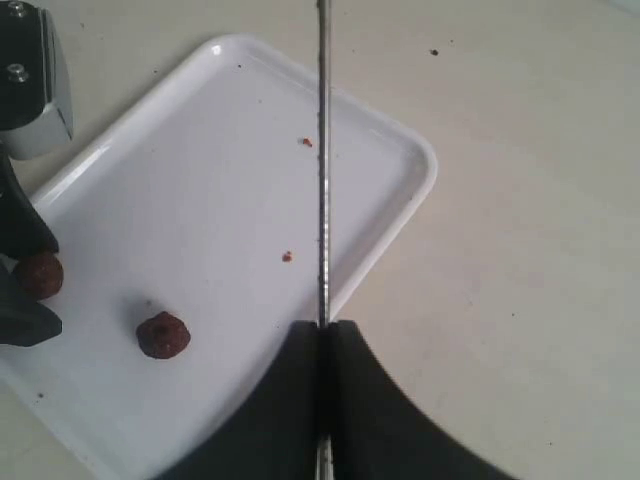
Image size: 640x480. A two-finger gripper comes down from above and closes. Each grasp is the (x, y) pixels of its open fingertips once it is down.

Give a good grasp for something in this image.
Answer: [[143, 379], [188, 300]]

